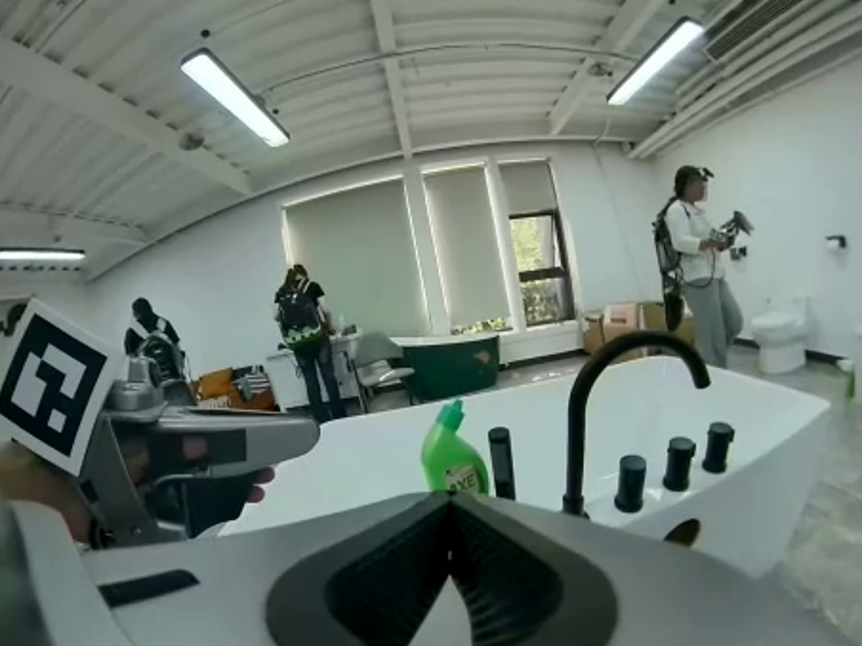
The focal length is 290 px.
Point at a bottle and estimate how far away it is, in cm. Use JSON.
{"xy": [449, 452], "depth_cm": 33.0}
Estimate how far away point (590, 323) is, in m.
2.982
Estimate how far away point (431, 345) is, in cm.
262.0
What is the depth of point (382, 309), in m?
3.267
